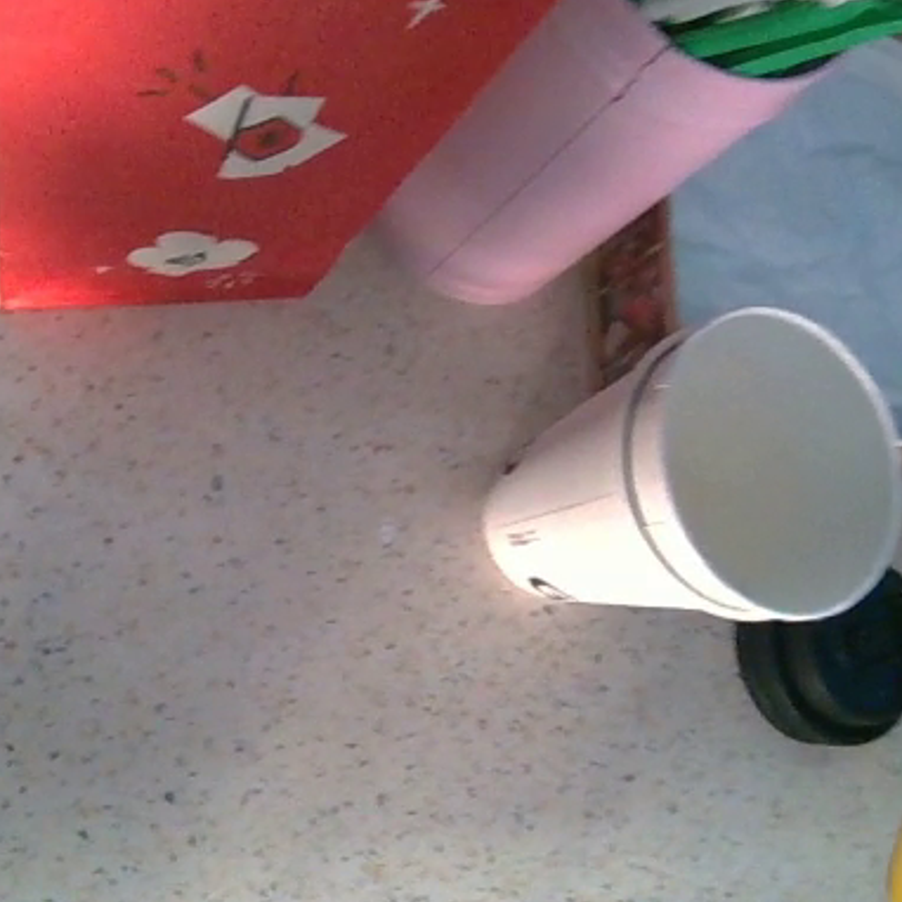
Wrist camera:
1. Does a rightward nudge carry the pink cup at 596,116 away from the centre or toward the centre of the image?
away from the centre
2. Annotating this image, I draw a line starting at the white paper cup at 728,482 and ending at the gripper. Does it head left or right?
left
